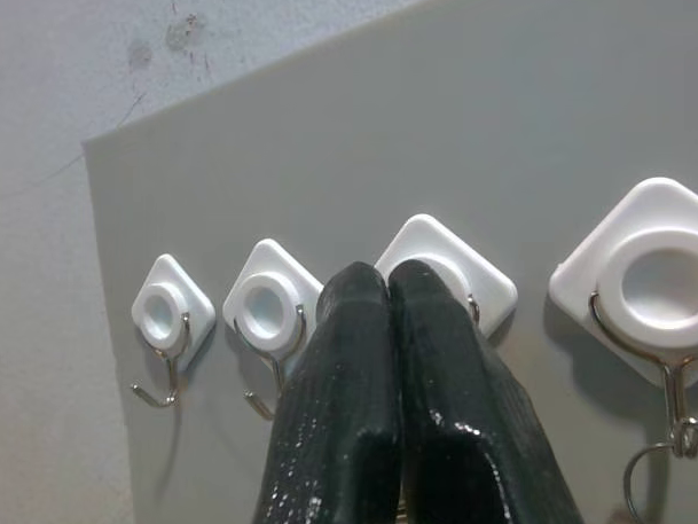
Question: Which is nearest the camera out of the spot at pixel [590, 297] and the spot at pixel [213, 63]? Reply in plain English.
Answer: Looks like the spot at pixel [590, 297].

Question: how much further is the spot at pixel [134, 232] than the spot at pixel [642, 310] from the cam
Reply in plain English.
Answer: My estimate is 11.5 centimetres.

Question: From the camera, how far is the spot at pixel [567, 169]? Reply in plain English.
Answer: Looks like 12.7 centimetres.

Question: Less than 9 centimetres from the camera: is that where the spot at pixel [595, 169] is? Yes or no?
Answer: No

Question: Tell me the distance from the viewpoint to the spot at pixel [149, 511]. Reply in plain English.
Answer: Roughly 24.1 centimetres from the viewpoint.

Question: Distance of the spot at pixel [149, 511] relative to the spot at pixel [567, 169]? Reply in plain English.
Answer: Roughly 25.0 centimetres.

